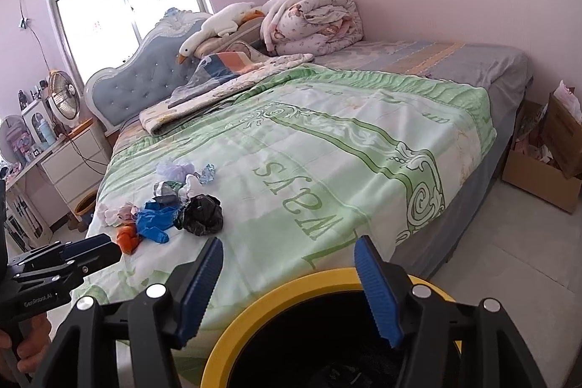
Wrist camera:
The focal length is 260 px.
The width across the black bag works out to 6.4 cm.
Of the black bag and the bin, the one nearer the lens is the bin.
